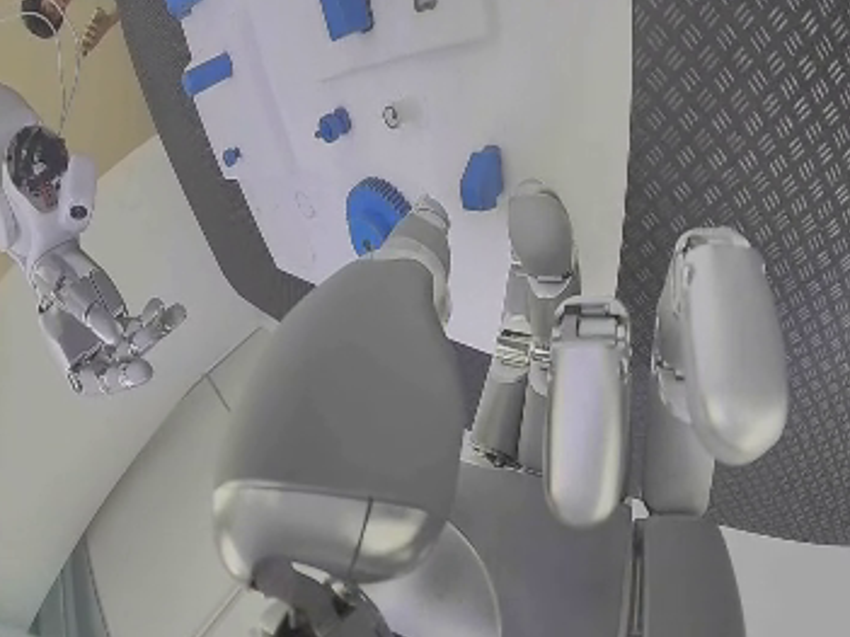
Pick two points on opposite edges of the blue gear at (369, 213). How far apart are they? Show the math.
Physical size ≈ 4.0 cm
Edge pixels: (351, 236), (391, 187)
Apparent size = √((391 − 351)² + (236 − 187)²) = 63 px
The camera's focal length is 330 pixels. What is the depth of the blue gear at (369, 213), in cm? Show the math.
Depth = focal length × physical size / apparent size = 330 × 4.0 / 63 = 21.0 cm
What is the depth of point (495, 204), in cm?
14.4
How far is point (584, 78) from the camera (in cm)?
10.4
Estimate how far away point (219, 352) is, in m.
1.42
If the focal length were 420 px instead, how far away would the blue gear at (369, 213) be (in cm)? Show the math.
Depth = focal length × physical size / apparent size = 420 × 4.0 / 63 = 26.7 cm
